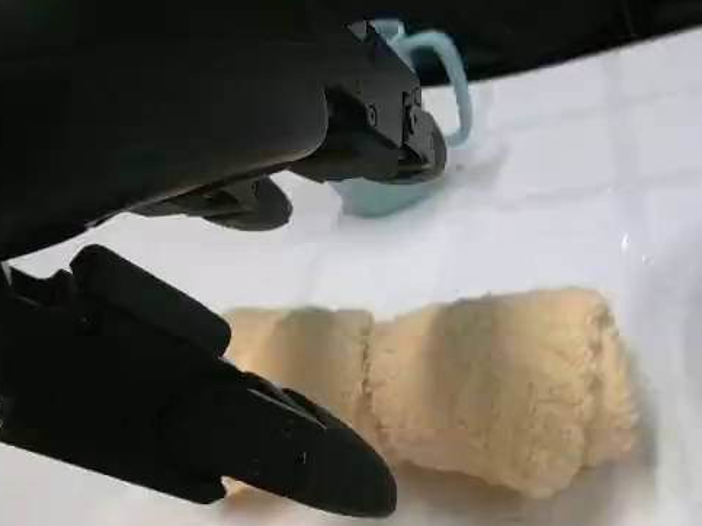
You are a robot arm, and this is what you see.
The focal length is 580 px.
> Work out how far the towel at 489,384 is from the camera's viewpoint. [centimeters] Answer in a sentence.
The towel at 489,384 has a depth from the camera of 17.6 centimeters.
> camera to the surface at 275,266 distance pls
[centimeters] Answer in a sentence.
Looking through the camera, the surface at 275,266 is about 39.9 centimeters away.
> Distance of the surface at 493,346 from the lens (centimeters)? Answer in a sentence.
The camera is separated from the surface at 493,346 by 18.0 centimeters.
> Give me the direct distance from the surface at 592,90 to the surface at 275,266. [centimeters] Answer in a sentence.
The actual distance between the surface at 592,90 and the surface at 275,266 is close to 25.6 centimeters.
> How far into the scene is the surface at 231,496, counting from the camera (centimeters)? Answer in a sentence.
The distance between the lens and the surface at 231,496 is 24.9 centimeters.
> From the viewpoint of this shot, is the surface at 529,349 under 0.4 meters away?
Yes
